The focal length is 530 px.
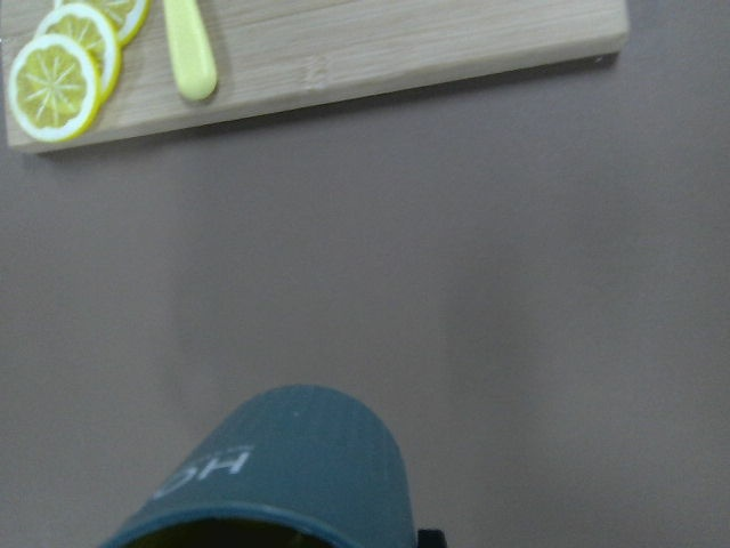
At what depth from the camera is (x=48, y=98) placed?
11.15 inches

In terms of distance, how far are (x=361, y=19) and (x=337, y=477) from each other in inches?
8.53

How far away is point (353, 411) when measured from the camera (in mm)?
158

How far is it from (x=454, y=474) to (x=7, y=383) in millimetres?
267

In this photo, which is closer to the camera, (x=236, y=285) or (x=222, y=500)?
(x=222, y=500)

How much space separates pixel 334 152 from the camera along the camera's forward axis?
0.900ft

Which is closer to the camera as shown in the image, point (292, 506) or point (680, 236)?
point (292, 506)

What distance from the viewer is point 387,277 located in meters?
0.27

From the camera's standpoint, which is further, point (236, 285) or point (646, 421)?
point (236, 285)

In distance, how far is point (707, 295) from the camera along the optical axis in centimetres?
23.6

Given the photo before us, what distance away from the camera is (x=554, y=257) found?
0.822ft

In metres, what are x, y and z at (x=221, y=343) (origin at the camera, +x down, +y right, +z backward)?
(0.038, -0.078, -0.286)

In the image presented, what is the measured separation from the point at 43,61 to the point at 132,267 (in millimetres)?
119

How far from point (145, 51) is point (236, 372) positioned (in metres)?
0.18

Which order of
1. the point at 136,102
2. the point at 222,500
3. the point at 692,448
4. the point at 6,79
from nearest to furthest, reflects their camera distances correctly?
the point at 222,500 → the point at 692,448 → the point at 136,102 → the point at 6,79

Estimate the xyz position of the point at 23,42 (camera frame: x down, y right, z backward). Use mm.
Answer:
(-130, -194, -296)

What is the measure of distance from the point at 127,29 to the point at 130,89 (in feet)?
0.10

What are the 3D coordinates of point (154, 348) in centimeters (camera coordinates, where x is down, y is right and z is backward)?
(4.3, -11.8, -29.5)

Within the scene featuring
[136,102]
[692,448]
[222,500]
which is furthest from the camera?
[136,102]

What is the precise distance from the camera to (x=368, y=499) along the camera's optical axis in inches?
4.68

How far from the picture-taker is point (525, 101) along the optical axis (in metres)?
0.25

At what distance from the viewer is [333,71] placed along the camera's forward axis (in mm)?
258

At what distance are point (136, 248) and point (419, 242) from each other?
16.0cm
